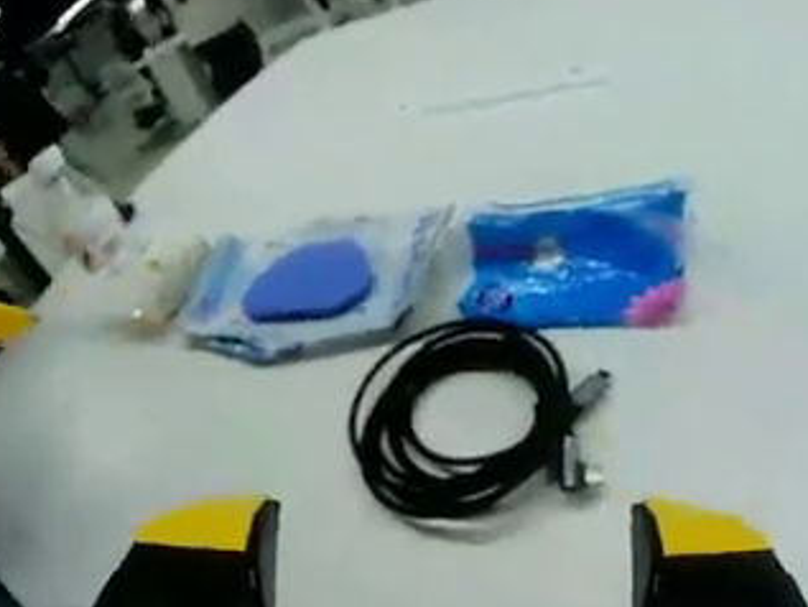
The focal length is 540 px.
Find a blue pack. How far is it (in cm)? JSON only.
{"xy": [587, 261], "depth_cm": 29.6}
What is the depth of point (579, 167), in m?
0.387
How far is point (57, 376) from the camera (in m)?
0.427
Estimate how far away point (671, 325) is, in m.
0.252
